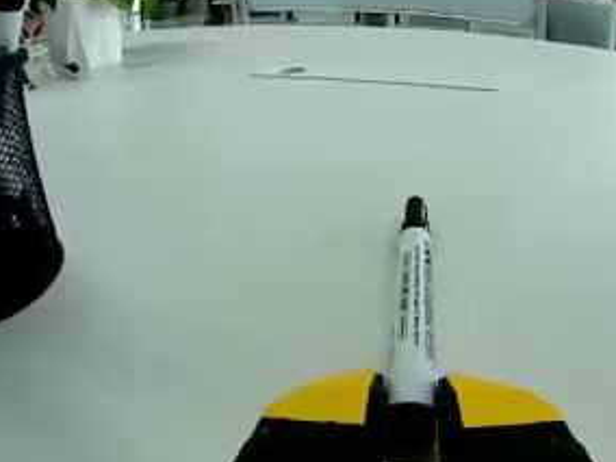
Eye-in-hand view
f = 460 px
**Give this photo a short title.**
Marker in the Gripper

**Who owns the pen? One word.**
Unknown

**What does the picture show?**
A gripper with yellow and black fingers holds a white marker with a black cap over a pale tabletop, with a black mesh object at the left and a thin dark line farther back.

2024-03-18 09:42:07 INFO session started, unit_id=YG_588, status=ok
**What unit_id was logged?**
The logged unit_id is YG_588.

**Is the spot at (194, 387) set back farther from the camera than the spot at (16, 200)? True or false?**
false

